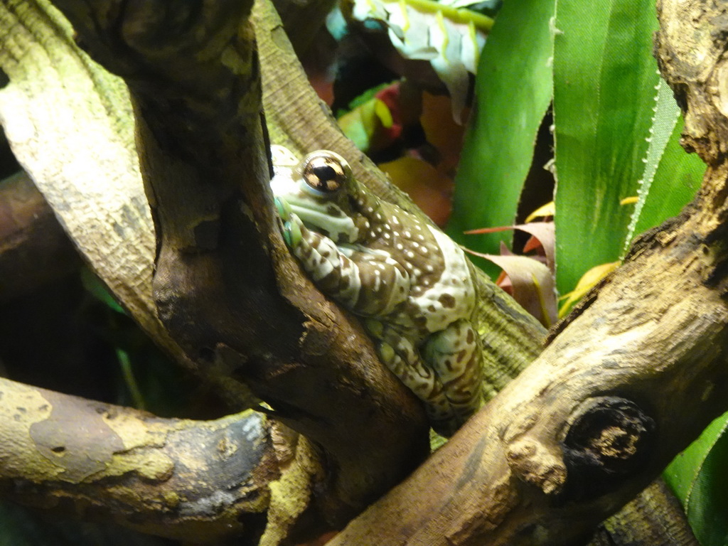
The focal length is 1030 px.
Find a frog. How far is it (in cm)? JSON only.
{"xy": [386, 278], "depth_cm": 20.3}
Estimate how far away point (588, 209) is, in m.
0.283
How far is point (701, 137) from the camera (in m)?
0.178
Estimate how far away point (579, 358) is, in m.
0.189
